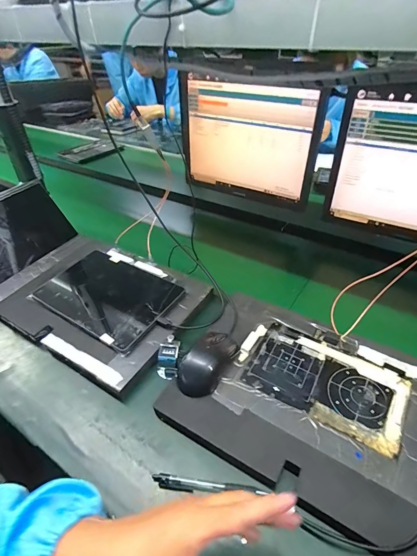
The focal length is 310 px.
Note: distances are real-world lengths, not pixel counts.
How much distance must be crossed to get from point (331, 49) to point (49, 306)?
1.836 ft

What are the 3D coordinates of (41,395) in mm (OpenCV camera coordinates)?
(-254, 178, 478)

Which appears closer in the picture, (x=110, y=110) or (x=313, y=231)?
(x=313, y=231)

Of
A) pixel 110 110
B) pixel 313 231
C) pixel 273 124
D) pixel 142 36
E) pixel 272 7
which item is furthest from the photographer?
pixel 110 110

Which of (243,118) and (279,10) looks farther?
(243,118)

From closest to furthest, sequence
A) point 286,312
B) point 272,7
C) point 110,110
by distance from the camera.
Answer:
point 272,7, point 286,312, point 110,110

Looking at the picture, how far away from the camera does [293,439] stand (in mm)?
393

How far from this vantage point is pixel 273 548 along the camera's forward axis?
0.348 meters

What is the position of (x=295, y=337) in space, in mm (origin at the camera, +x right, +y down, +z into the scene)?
(141, 97, 512)

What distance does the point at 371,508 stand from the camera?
1.107 feet

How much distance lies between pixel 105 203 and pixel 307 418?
2.921 feet

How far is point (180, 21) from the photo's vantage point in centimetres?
38.9

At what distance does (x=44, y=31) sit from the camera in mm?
622

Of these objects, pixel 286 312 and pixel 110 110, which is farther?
pixel 110 110

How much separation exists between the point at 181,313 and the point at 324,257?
1.492ft

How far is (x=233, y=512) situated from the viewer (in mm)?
248

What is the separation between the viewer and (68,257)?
68.4 cm

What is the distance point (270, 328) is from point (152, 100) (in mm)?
1502

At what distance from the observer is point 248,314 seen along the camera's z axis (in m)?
0.546

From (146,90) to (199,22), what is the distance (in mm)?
1345

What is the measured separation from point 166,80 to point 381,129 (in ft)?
3.870

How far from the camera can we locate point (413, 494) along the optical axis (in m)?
0.345

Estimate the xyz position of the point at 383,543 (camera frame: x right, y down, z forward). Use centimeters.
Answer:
(17.4, 26.5, 31.4)
